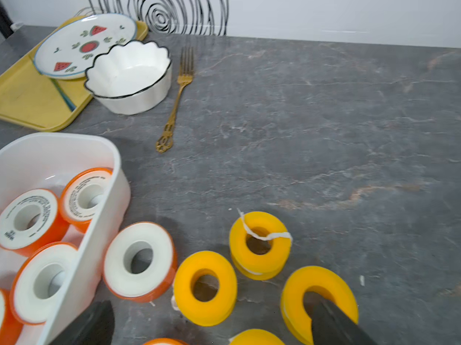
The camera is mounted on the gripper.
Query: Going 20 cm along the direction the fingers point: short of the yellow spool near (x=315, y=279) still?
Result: Nope.
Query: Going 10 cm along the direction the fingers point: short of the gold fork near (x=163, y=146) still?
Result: Yep.
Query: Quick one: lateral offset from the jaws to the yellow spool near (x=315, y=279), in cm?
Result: right 9.1
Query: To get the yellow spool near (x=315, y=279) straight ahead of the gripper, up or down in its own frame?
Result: down
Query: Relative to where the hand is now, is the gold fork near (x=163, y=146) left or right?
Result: left
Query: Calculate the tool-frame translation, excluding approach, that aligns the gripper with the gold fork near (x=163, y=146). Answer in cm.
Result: left 7.0, then down 3.7
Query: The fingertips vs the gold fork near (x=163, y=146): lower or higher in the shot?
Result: Lower.
